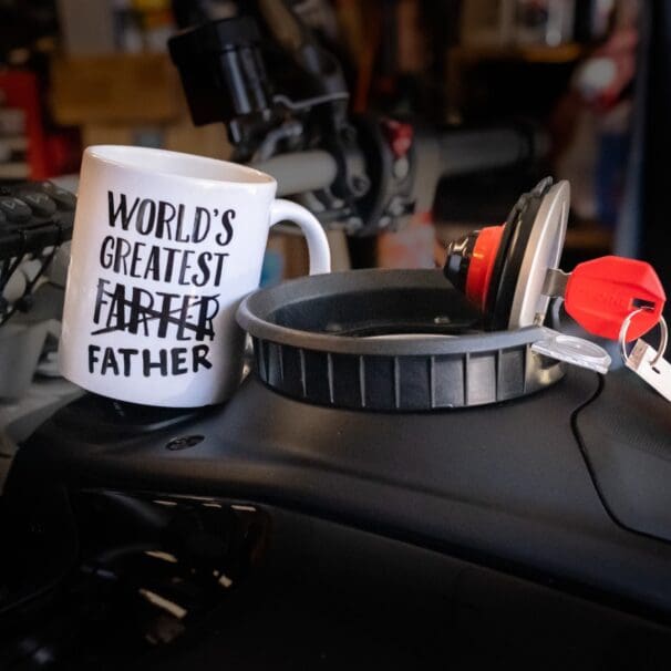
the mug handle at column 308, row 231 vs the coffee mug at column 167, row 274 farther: The mug handle.
